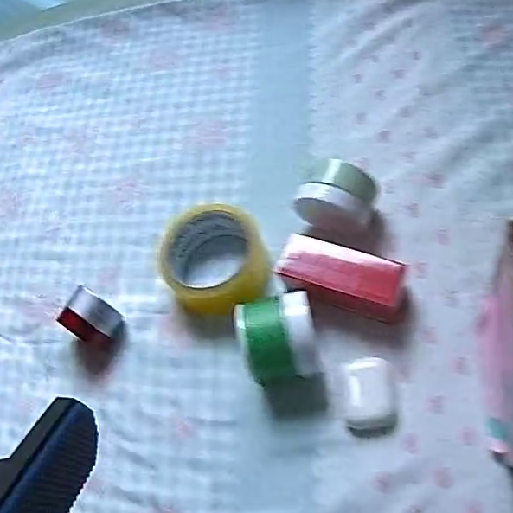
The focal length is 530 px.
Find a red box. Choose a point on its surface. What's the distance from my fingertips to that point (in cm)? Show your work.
Where the fingertips would meet: at (311, 391), depth ≈ 12.9 cm
Red box: at (343, 274), depth ≈ 46.3 cm
Ahead = object depth - fingertip depth = 46.3 - 12.9 = 33.4 cm
Right of the fingertips ≈ 3.1 cm
Down from the fingertips ≈ -1.0 cm
Straight-line distance = √(ahead² + right² + down²) = √(33.4² + 3.1² + (-1.0)²) = 33.6 cm
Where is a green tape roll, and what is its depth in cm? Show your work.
Position in the image: (278, 339)
Edge pixels: (268, 298), (287, 381)
Span in the image = √((287 - 268)² + (381 - 298)²) = 85 px
True span ≈ 7.2 cm
Depth = focal length × true span / span in the image = 530 × 7.2 / 85 = 44.9 cm
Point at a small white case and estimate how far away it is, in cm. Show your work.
Position in the image: (369, 393)
Edge pixels: (367, 357), (370, 431)
Span in the image = √((370 - 367)² + (431 - 357)²) = 74 px
True span ≈ 6.5 cm
Depth = focal length × true span / span in the image = 530 × 6.5 / 74 = 46.6 cm
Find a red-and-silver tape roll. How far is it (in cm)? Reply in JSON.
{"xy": [91, 323], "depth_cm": 47.3}
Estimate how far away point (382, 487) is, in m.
0.41
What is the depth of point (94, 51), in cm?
71.6
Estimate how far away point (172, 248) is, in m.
0.51
